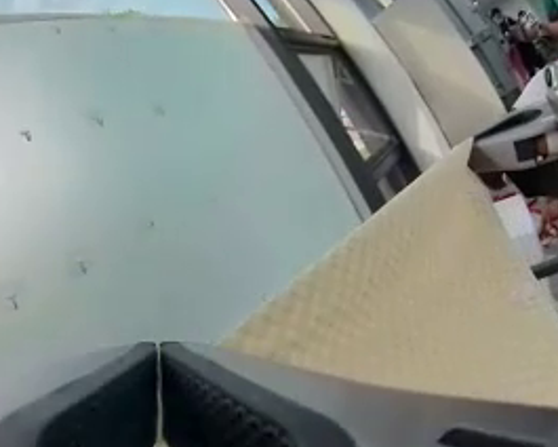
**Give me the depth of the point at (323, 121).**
about 1.431 metres

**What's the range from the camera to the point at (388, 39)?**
about 1.945 metres

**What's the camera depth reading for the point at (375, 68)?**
about 2.051 metres

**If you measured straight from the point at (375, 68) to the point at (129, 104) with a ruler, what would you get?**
about 1.804 metres

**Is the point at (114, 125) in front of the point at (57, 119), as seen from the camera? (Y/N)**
N

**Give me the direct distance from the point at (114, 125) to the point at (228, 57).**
about 0.680 metres

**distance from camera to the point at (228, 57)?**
about 1.184 metres

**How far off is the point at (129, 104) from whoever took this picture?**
about 0.752 metres

